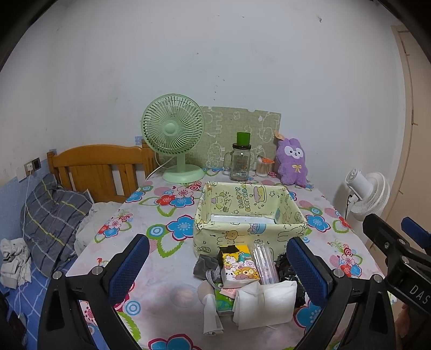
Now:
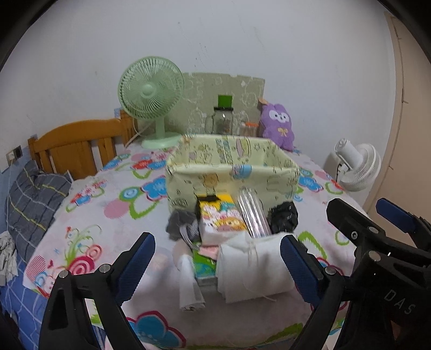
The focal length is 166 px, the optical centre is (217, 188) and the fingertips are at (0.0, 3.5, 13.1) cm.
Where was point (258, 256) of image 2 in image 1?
[265, 299]
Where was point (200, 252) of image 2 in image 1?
[221, 292]
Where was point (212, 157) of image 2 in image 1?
[231, 202]
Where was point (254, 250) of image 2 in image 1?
[262, 295]
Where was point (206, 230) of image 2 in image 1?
[227, 279]
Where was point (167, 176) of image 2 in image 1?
[195, 229]
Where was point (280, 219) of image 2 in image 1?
[286, 265]
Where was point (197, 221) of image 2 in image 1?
[219, 267]
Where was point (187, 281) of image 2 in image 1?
[210, 314]
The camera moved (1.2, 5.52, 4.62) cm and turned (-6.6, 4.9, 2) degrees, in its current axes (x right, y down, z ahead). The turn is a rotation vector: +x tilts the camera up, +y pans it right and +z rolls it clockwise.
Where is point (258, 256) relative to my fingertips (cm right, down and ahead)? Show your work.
In image 1: (265, 299)
Lens distortion: too large to triangulate
Estimated depth ~ 14.4 cm
Right of the camera ~ 3.9 cm
Down from the camera ~ 6.5 cm
Offset = (right, down, depth) - fingertips = (3.9, 6.5, 14.4) - (0.0, 3.5, 13.1) = (3.9, 3.0, 1.3) cm
Between the fingers? no
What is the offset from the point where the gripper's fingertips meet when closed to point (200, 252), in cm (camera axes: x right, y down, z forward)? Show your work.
In image 1: (221, 292)
Lens distortion: too large to triangulate
Estimated depth ~ 18.1 cm
Right of the camera ~ -1.9 cm
Down from the camera ~ 7.4 cm
Offset = (right, down, depth) - fingertips = (-1.9, 7.4, 18.1) - (0.0, 3.5, 13.1) = (-1.9, 3.9, 5.0) cm
Between the fingers? no
